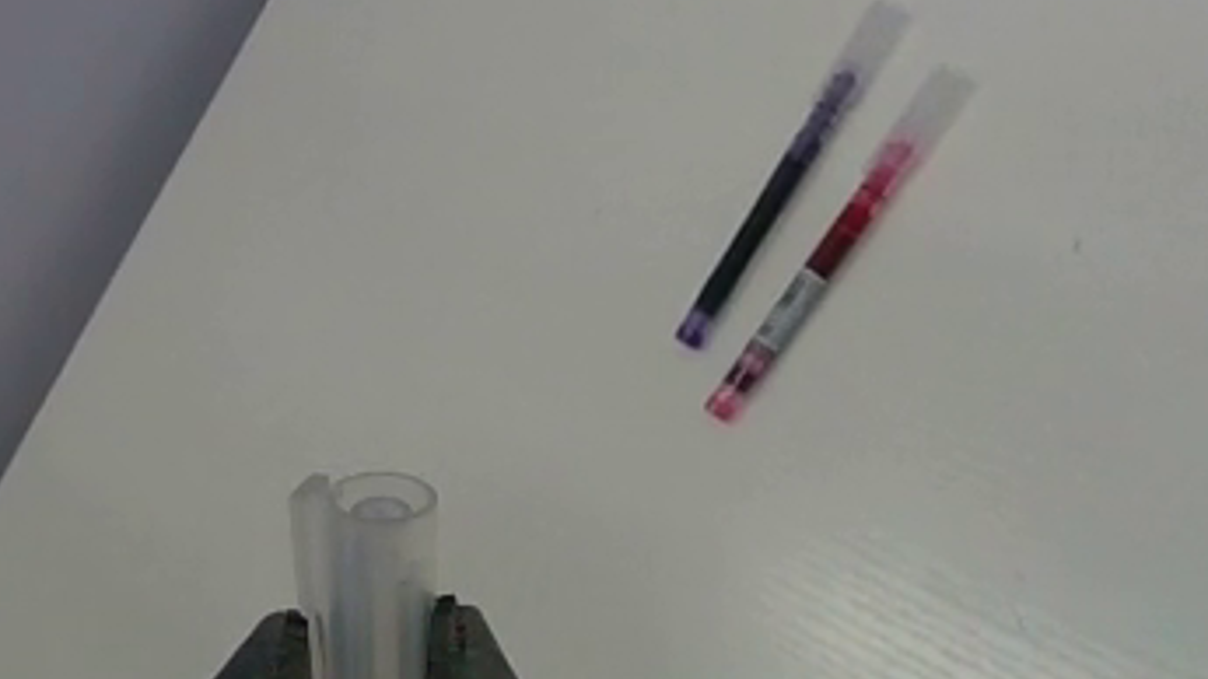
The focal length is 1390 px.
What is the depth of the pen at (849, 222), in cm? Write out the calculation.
True size ≈ 14.1 cm
Opposite edges: (711, 413), (958, 74)
Size in pixels = √((958 - 711)² + (413 - 74)²) = 419 px
Distance from the camera = focal length × true size / size in pixels = 1390 × 14.1 / 419 = 46.8 cm
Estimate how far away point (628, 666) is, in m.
0.462
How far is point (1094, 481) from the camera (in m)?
0.393
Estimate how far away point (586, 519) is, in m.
0.493
